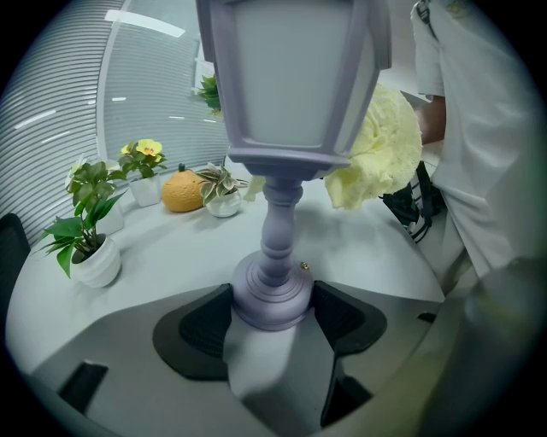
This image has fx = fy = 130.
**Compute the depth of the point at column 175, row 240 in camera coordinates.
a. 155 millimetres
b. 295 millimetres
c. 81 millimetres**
a

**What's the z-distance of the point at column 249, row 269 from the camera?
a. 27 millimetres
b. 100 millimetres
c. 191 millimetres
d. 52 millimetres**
b

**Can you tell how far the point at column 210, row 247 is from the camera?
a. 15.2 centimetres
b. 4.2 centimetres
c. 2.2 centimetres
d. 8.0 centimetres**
a

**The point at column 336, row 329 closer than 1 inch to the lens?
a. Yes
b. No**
b

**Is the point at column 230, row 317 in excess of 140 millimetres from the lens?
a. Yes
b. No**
b

